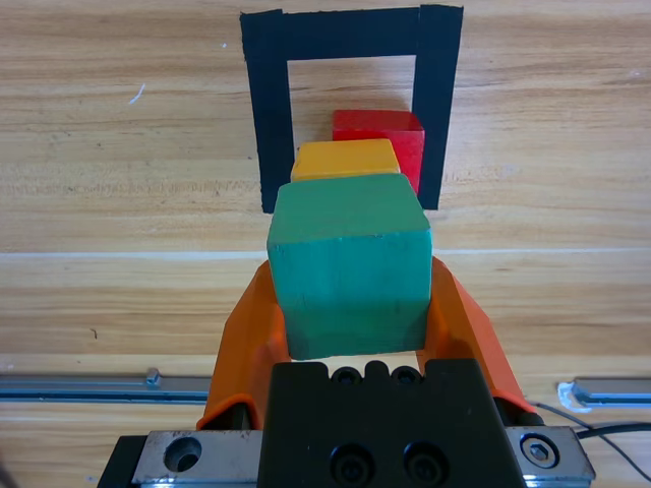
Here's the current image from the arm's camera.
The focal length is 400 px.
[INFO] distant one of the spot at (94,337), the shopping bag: Can't see any shopping bag.
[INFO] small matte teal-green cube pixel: (351,263)
